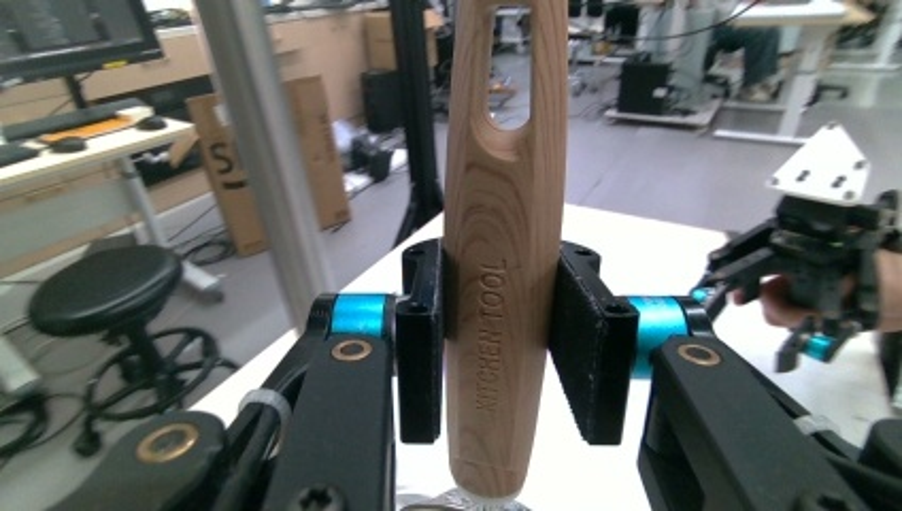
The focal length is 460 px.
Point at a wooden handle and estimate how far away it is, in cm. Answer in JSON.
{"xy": [505, 165], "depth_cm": 8.8}
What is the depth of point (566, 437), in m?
0.405
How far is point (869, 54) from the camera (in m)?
3.182
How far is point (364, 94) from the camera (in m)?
3.189
